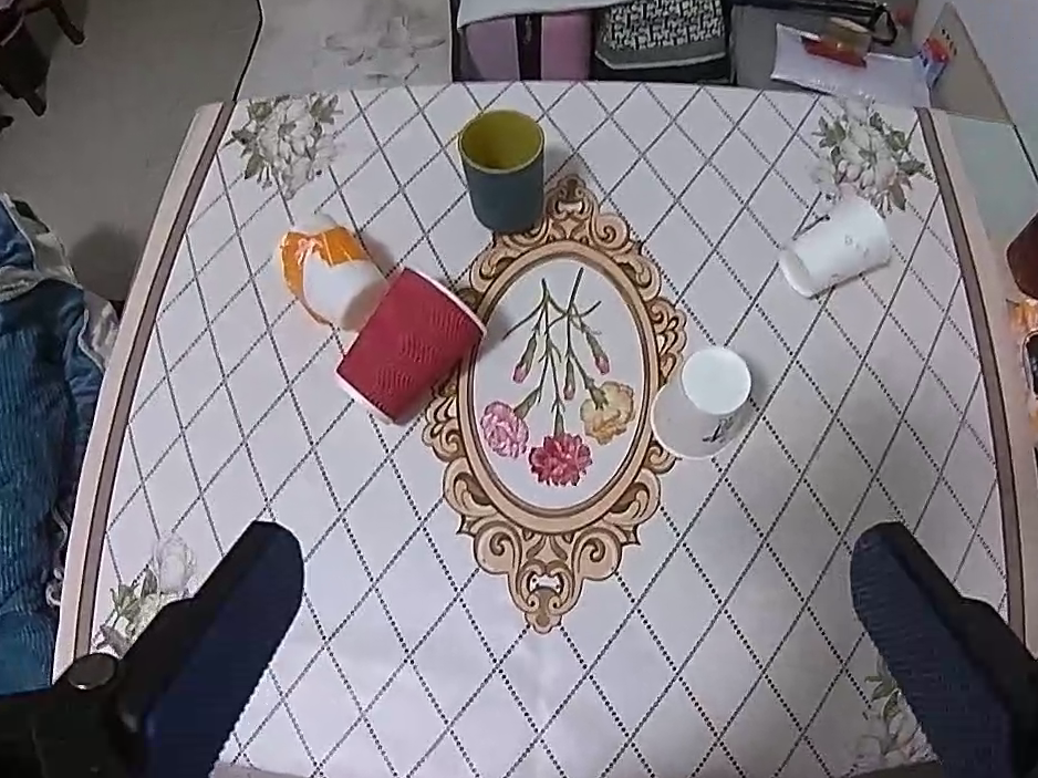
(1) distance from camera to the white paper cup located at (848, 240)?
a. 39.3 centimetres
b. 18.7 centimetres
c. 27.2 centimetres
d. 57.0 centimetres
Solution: d.
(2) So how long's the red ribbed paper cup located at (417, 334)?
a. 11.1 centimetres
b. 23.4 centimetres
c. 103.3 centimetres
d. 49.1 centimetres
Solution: a.
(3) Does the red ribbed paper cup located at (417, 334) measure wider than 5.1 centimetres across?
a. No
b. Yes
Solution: b.
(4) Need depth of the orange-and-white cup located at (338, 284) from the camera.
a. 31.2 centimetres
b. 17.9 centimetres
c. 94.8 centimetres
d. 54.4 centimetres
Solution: d.
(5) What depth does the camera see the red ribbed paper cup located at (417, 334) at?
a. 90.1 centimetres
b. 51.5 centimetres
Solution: b.
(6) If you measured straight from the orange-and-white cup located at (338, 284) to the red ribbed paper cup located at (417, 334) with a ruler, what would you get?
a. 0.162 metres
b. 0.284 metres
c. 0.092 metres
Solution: c.
